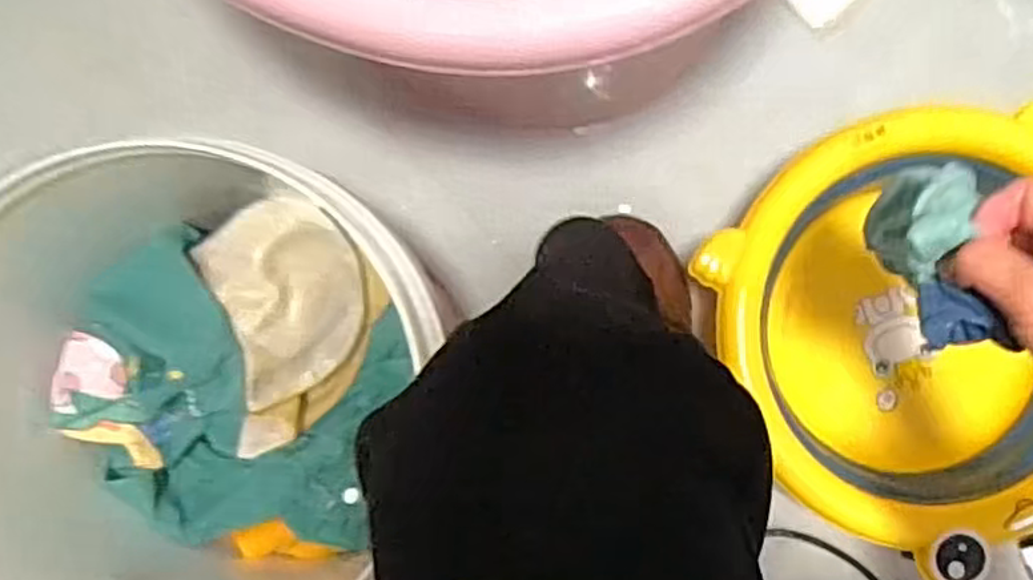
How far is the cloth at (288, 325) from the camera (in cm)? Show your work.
Endpoints: (258, 199), (310, 428)
Real span ≈ 13.9 cm
Span in pixels = √((310 - 258)² + (428 - 199)²) = 235 px
Focal length ≈ 860 px
Depth = focal length × real span / span in pixels = 860 × 13.9 / 235 = 50.9 cm
